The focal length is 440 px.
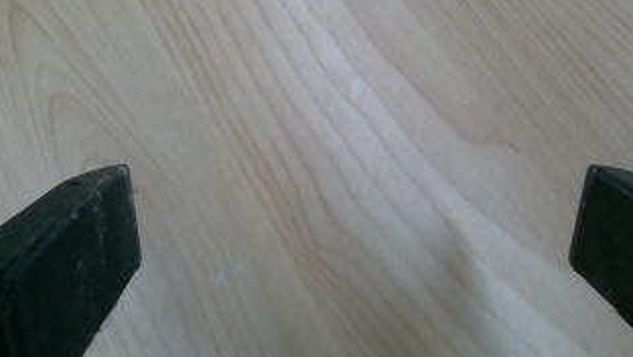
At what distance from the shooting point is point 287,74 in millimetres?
161

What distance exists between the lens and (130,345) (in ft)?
0.47

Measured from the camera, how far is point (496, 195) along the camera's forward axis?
0.483 feet

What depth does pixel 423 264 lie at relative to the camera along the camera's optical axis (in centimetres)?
14.4

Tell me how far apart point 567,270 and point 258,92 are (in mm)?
119

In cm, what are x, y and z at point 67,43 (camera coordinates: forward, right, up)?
(17.0, -9.7, 5.3)

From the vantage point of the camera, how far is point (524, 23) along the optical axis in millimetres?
159

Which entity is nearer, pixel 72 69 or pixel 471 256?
pixel 471 256

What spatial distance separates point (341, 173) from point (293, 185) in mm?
17

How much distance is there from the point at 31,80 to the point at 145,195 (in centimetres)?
6.7

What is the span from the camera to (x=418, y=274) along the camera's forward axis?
0.14m

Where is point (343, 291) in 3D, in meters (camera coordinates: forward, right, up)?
(0.144, 0.009, -0.036)

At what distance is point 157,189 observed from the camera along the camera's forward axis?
15.5 centimetres

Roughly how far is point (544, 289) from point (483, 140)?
51 mm

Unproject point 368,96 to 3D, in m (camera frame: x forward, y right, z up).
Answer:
(0.157, 0.019, 0.030)

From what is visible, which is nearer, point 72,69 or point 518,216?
point 518,216

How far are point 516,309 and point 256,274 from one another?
83mm

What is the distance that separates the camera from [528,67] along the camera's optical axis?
0.511ft

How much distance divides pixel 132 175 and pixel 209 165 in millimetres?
28

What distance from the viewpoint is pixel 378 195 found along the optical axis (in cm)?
15.0
